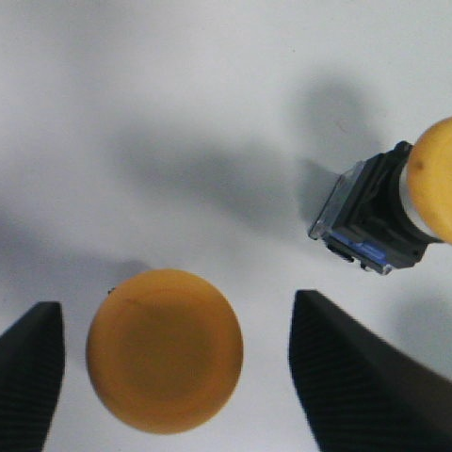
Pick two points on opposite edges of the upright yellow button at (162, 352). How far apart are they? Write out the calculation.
True size ≈ 4.0 cm
Endpoints: (87, 352), (243, 352)
Apparent size = 243 - 87 = 156 px
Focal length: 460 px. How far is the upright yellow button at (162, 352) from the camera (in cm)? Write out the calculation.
Distance from the camera = focal length × true size / apparent size = 460 × 4.0 / 156 = 11.8 cm
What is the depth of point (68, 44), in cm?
21.1
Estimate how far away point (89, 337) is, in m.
0.119
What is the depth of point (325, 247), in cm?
20.4
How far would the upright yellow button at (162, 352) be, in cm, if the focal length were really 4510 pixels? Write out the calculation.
Distance from the camera = focal length × true size / apparent size = 4510 × 4.0 / 156 = 115.6 cm
